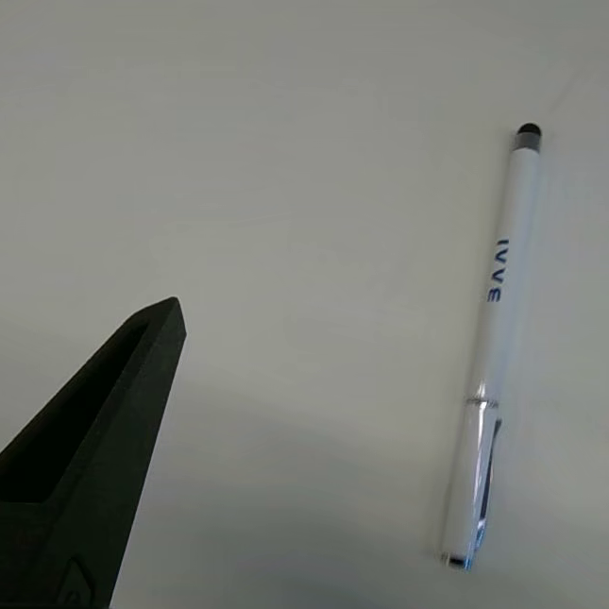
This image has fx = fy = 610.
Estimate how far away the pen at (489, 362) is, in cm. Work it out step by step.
Real size ≈ 18.4 cm
Edges: (455, 566), (529, 123)
Apparent size = sqrt((529 - 455)^2 + (566 - 123)^2) = 449 px
Depth = focal length * real size / apparent size = 610 * 18.4 / 449 = 25.0 cm
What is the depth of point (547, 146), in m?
0.263
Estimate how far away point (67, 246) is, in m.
0.266
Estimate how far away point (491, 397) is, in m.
0.241
